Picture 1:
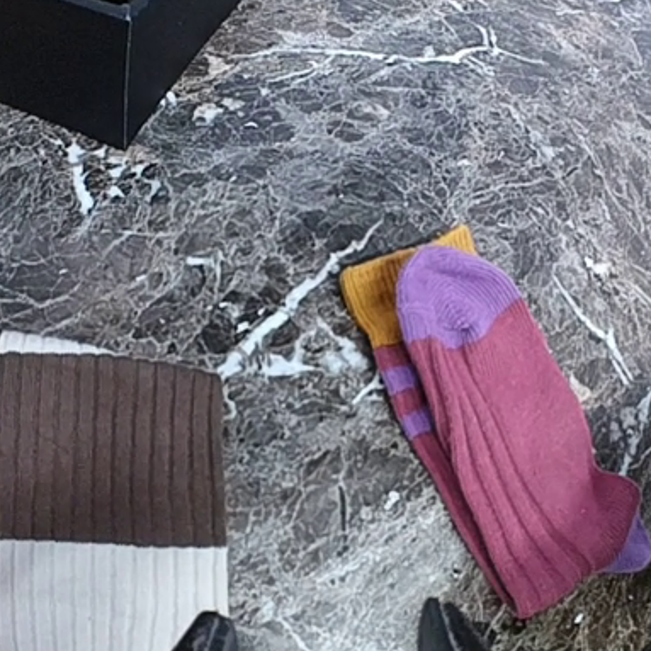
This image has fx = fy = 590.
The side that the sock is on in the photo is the right.
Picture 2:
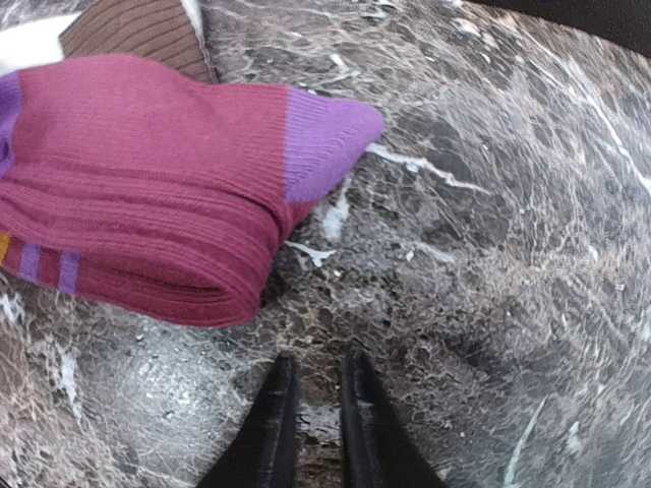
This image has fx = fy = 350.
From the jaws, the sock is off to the left as seen in the photo.
